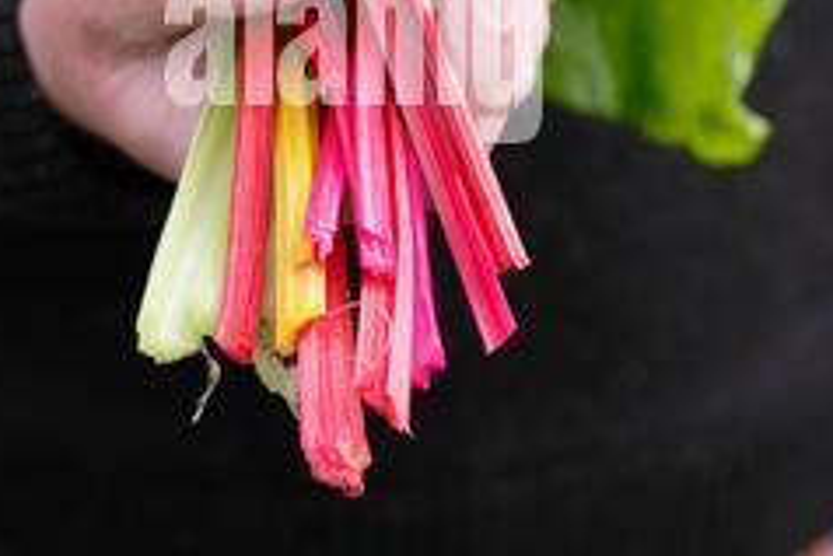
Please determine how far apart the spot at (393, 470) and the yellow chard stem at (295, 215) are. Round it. 0.4 m
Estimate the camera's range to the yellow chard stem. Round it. 1.0 m
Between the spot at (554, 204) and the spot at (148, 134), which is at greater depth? the spot at (554, 204)
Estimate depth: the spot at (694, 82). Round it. 1.2 m
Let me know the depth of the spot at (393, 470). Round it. 1.4 m
